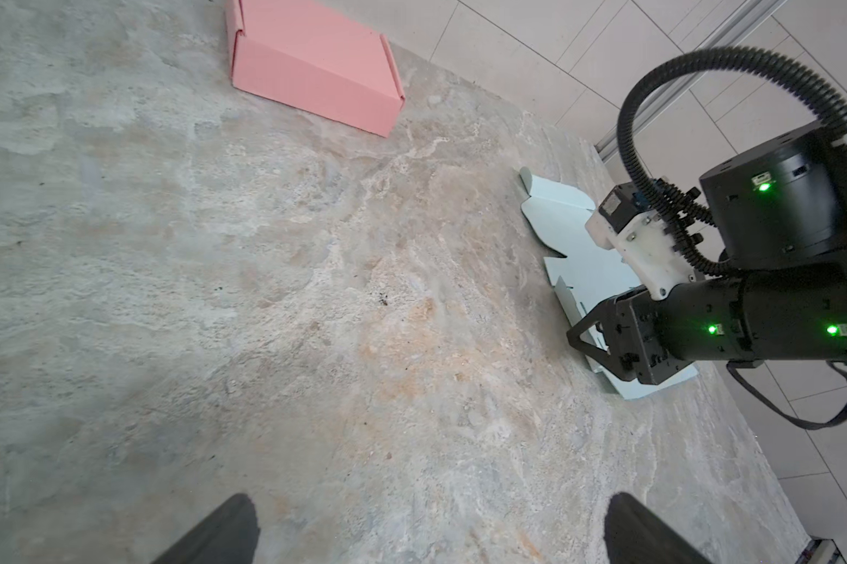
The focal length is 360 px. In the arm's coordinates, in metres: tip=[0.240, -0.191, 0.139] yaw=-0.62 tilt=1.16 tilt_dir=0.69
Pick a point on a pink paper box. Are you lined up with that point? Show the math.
Pink paper box: pixel (307, 59)
Where the gripper would land if lowered vertically: (290, 550)
Offset right in the image: about -0.068 m (as if seen from straight overhead; perspective puts the point's pixel right of the landing spot)
Offset up in the image: about 0.330 m
Image right, in the arm's axes = (cos(yaw), sin(yaw)) = (cos(-0.62), sin(-0.62)) = (0.814, -0.581)
Image up, in the arm's axes = (-sin(yaw), cos(yaw)) = (0.581, 0.814)
Move = offset right * image right + offset up * image up = -0.068 * (0.814, -0.581) + 0.330 * (0.581, 0.814) = (0.136, 0.308) m
Target = tip + move = (0.240, -0.191) + (0.136, 0.308) = (0.376, 0.117) m
Distance to move = sqrt(0.136^2 + 0.308^2) = 0.337 m
Lined up (within 0.02 m)? 0.337 >= 0.02, so no
